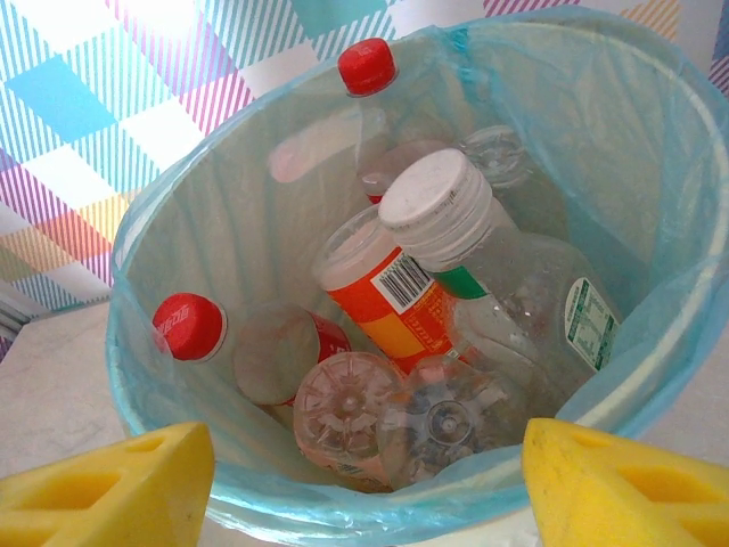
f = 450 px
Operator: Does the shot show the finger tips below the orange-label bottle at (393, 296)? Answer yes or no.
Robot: Yes.
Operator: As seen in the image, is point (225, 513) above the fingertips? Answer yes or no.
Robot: No.
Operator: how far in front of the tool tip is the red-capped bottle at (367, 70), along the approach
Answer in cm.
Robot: That'd be 19cm.
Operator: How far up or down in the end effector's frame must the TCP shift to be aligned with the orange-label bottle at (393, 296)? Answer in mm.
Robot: Move 31mm down.
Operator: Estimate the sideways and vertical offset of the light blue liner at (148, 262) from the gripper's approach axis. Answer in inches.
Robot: Move 4in left and 1in down.
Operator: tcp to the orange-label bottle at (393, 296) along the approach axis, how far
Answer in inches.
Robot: 5in in the pointing direction.
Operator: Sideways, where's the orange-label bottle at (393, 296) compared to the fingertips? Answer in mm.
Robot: About 14mm right.
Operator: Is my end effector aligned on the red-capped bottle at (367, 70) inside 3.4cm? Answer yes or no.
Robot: no
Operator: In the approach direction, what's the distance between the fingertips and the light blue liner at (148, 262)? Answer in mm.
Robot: 144mm more.
